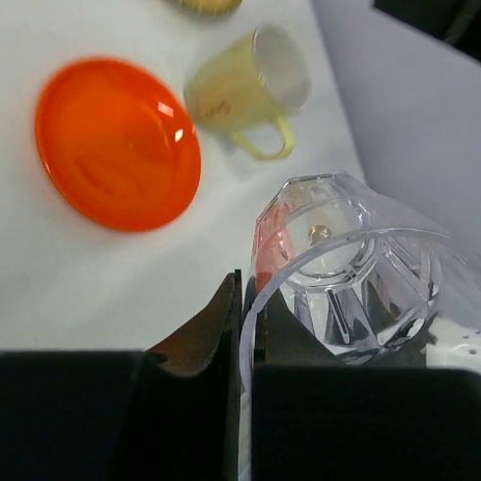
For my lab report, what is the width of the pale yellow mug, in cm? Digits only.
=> 9.6
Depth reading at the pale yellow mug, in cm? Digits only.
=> 34.4
